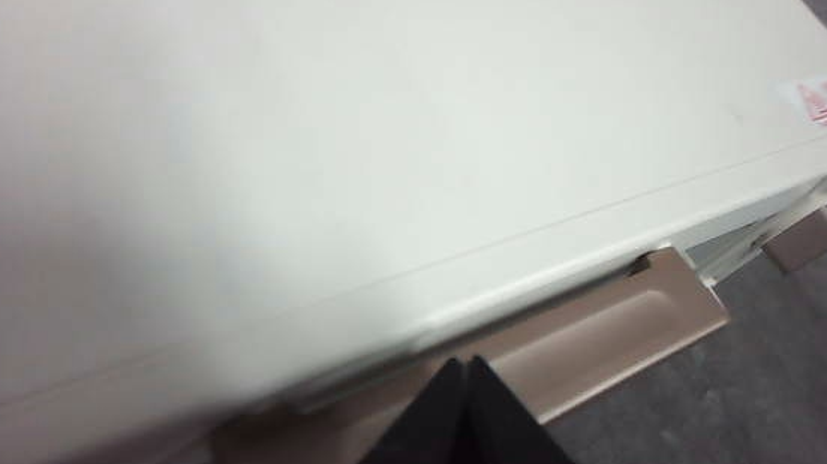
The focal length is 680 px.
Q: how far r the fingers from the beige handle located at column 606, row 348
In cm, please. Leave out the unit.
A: 5.9
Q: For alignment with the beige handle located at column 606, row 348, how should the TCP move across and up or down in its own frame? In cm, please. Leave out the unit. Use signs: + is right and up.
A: 3.4, -2.1
